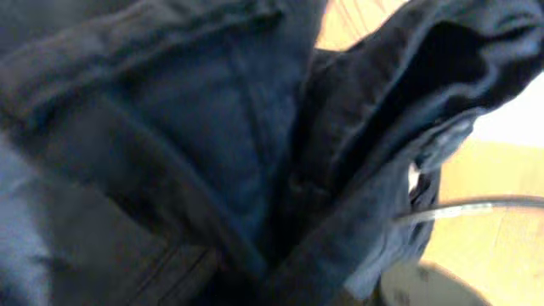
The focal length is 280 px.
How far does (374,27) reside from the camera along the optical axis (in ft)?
1.353

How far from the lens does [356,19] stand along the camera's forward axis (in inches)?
14.79

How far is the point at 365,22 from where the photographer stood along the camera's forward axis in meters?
0.391
